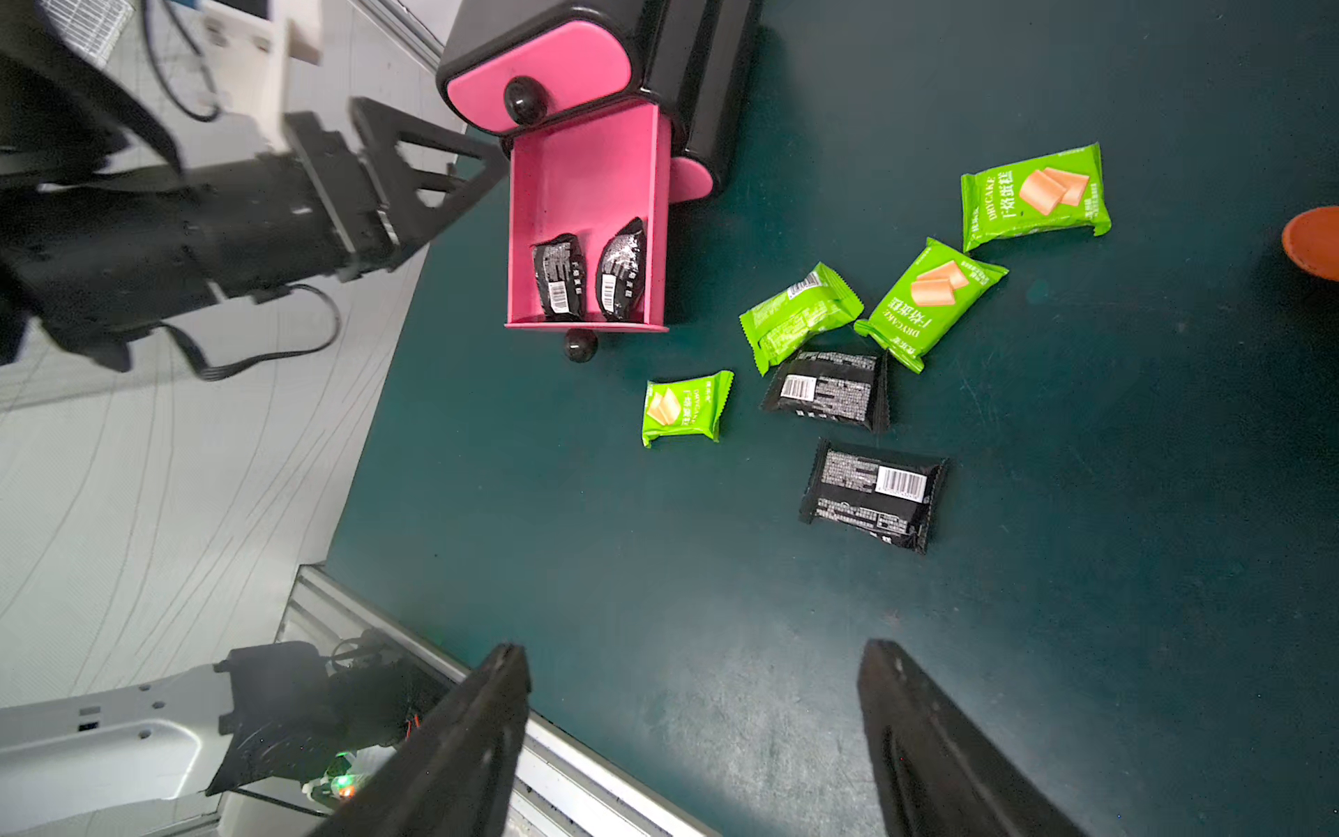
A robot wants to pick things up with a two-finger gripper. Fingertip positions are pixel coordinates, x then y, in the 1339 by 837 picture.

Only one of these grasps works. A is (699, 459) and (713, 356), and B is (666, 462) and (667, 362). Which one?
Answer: A

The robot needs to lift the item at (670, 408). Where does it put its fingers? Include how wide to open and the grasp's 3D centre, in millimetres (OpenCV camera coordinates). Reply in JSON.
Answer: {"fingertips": [[686, 376], [694, 447]], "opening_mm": 61, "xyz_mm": [8, 1, 393]}

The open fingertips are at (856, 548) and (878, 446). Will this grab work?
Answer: Yes

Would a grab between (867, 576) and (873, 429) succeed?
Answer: No

